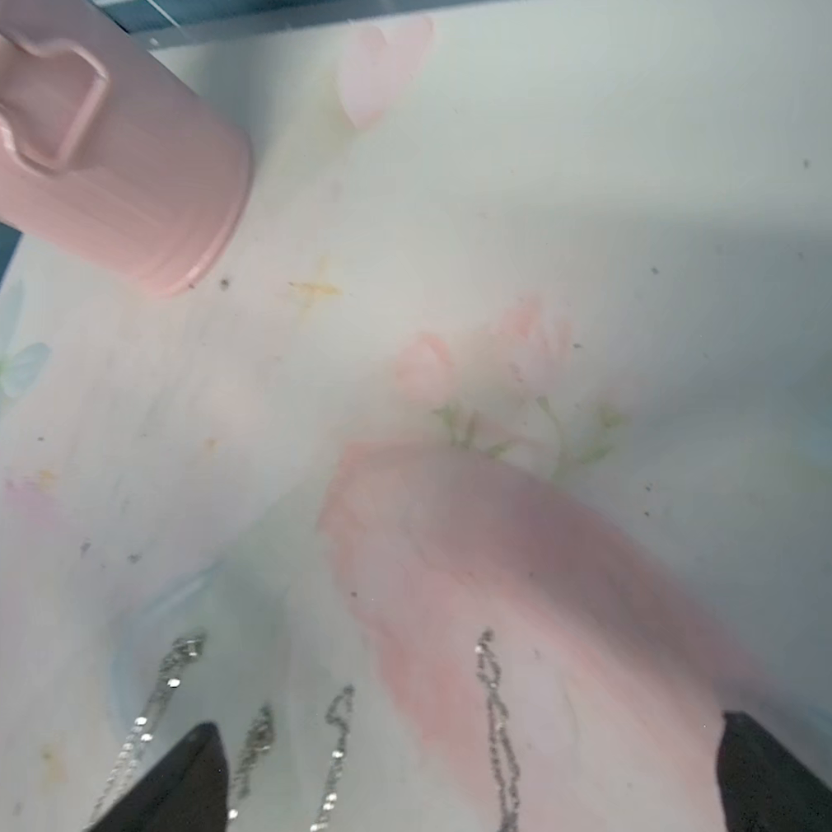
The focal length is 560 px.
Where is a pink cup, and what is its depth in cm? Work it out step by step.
Position in the image: (17, 106)
Edges: (11, 224), (116, 26)
Size in the image = √((116 - 11)² + (224 - 26)²) = 224 px
Physical size ≈ 8.3 cm
Depth = focal length × physical size / size in the image = 560 × 8.3 / 224 = 20.8 cm
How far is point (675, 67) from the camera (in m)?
0.164
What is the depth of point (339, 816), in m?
0.159
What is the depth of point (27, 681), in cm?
25.9
